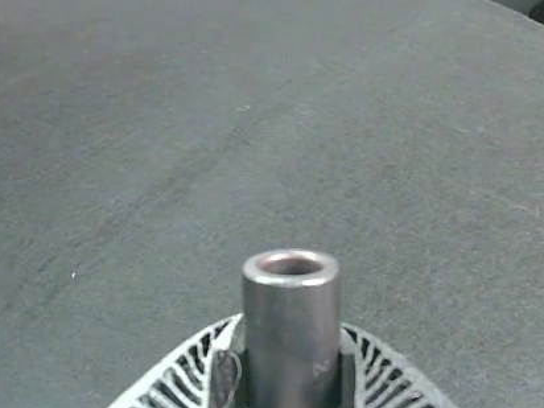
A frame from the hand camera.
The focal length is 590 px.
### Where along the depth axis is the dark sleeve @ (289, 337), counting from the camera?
4.5 in

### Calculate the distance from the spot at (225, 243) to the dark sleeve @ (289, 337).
6.3 in

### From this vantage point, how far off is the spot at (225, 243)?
10.7 in

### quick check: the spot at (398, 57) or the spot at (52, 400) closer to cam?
the spot at (52, 400)

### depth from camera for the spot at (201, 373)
4.3 in

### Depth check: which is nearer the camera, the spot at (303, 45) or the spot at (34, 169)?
the spot at (34, 169)

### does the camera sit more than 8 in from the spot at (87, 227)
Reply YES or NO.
YES

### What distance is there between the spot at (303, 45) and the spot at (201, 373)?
12.2 in

